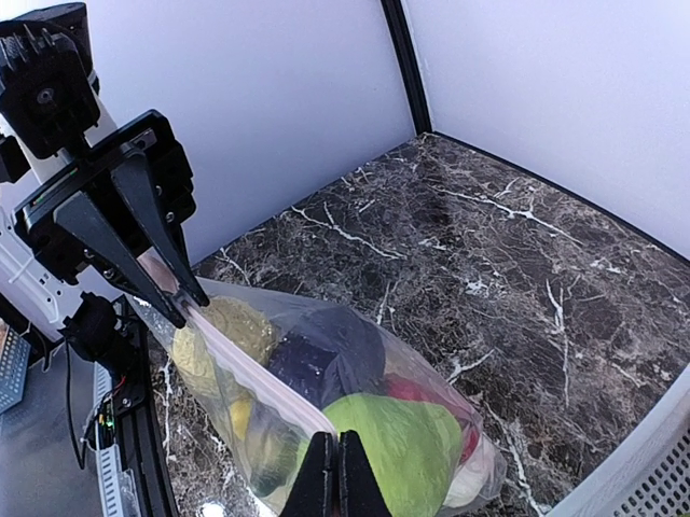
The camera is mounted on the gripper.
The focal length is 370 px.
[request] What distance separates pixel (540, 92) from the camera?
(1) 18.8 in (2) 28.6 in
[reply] (1) 18.8 in
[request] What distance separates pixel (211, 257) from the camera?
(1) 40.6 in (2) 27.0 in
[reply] (2) 27.0 in
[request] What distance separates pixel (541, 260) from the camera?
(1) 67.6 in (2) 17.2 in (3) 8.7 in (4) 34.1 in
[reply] (2) 17.2 in
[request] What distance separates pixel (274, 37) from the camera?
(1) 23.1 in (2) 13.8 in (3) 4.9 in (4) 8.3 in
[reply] (1) 23.1 in
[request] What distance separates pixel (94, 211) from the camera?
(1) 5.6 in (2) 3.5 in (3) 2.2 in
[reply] (1) 5.6 in
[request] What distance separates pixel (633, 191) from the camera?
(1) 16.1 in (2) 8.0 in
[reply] (1) 16.1 in
